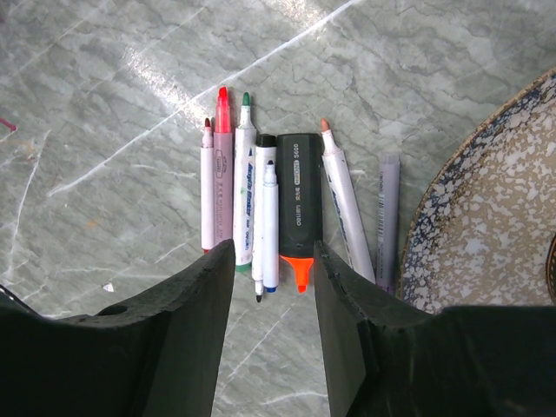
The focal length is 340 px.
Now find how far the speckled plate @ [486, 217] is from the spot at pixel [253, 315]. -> 16.2 centimetres
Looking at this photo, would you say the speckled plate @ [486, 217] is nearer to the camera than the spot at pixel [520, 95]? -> No
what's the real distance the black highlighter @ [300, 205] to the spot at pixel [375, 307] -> 12.4 centimetres
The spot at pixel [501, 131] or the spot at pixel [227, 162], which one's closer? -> The spot at pixel [501, 131]
